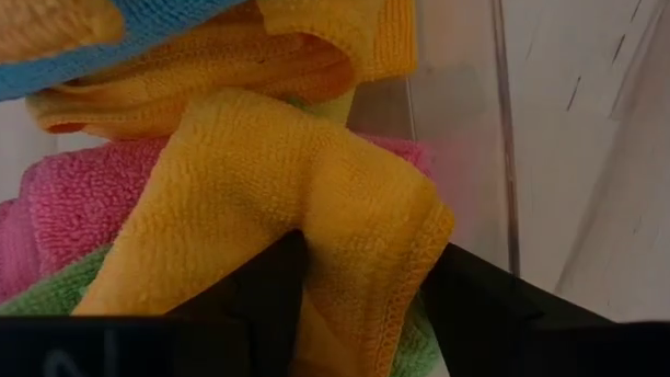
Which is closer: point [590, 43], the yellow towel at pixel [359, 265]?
yellow towel at pixel [359, 265]

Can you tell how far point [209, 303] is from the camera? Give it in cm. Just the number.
6.2

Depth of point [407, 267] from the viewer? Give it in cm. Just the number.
8.5

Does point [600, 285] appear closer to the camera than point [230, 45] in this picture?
no

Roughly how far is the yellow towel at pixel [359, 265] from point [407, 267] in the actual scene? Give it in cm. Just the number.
1.2

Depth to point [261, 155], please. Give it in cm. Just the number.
9.1

